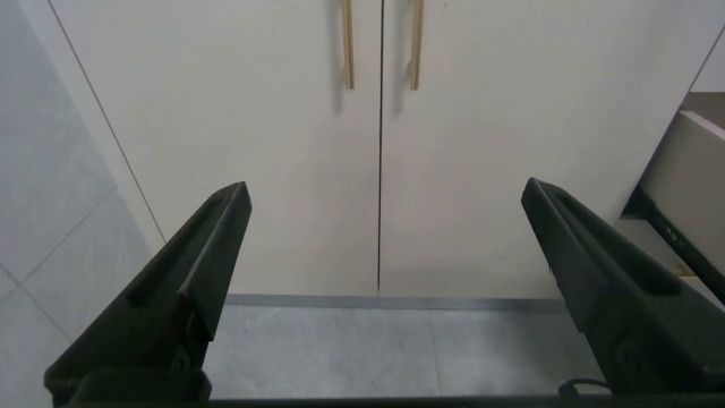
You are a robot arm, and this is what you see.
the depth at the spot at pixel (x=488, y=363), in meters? 0.721m
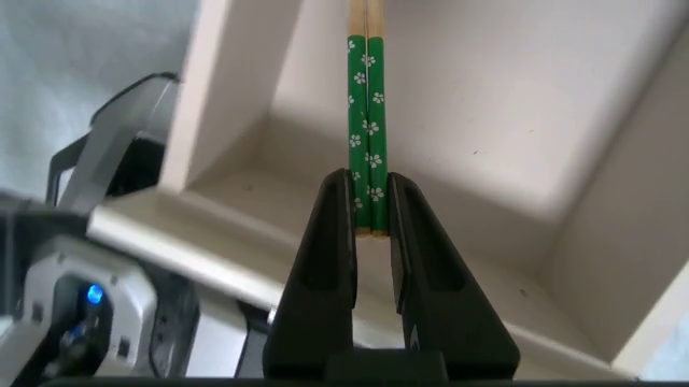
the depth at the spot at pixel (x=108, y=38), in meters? 0.717m
